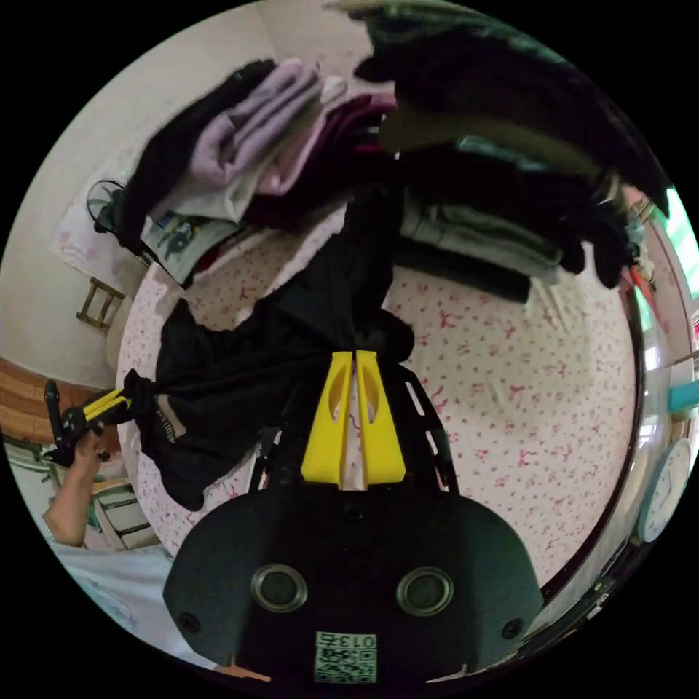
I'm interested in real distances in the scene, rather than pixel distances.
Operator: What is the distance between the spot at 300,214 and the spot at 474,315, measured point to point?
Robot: ~29.9 centimetres.
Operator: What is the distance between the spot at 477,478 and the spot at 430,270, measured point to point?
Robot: ~26.4 centimetres.
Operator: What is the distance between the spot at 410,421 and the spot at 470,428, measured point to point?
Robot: ~17.8 centimetres.
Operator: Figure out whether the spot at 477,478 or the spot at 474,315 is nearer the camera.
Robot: The spot at 477,478.
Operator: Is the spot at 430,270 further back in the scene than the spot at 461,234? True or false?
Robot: True.
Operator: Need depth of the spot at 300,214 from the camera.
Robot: ~27.7 centimetres.
